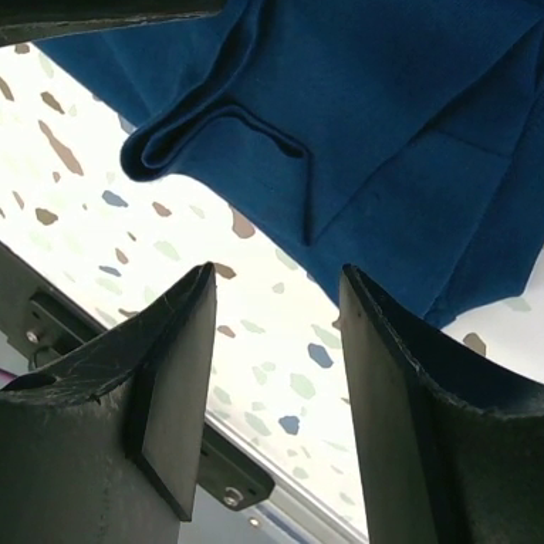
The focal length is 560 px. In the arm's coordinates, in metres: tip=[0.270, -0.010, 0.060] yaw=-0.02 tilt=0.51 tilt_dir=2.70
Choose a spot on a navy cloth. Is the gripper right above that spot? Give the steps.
Navy cloth: at (406, 85)
Spot straight below the gripper: (334, 199)
Offset right in the image: about 0.017 m
Offset up in the image: about 0.042 m
Image right, in the arm's axes = (cos(yaw), sin(yaw)) = (cos(-0.02), sin(-0.02)) = (1.000, -0.020)
Image up, in the arm's axes = (-sin(yaw), cos(yaw)) = (0.020, 1.000)
Move = offset right * image right + offset up * image up = 0.017 * (1.000, -0.020) + 0.042 * (0.020, 1.000) = (0.018, 0.042) m
Goal = tip + move = (0.270, -0.010) + (0.018, 0.042) = (0.288, 0.032) m
Length of the move = sqrt(0.018^2 + 0.042^2) = 0.046 m
Lined up (within 0.02 m)? 0.046 >= 0.02, so no
